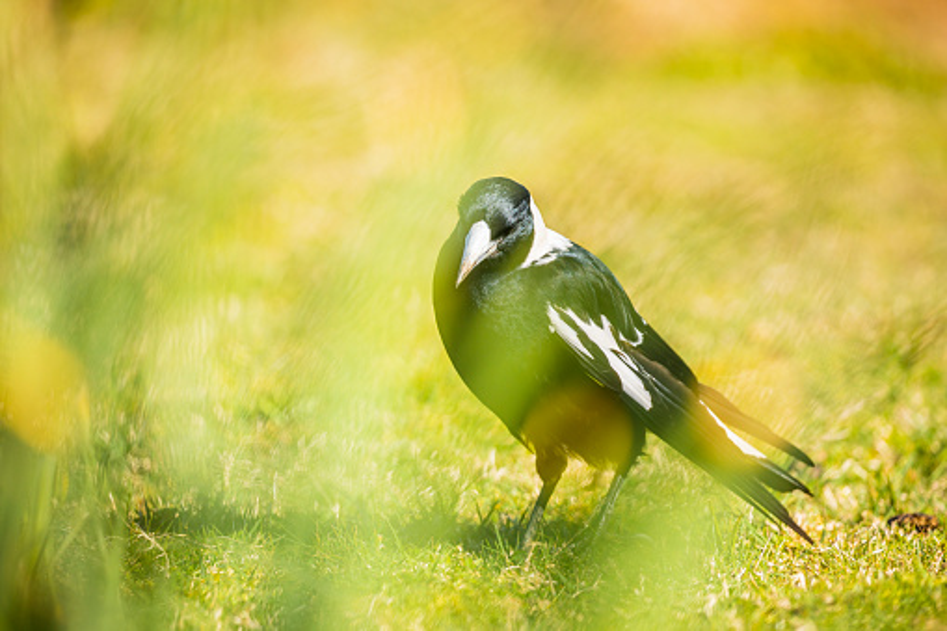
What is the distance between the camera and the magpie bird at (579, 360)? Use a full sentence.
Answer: In camera coordinates, the magpie bird at (579, 360) has a depth of 910 millimetres.
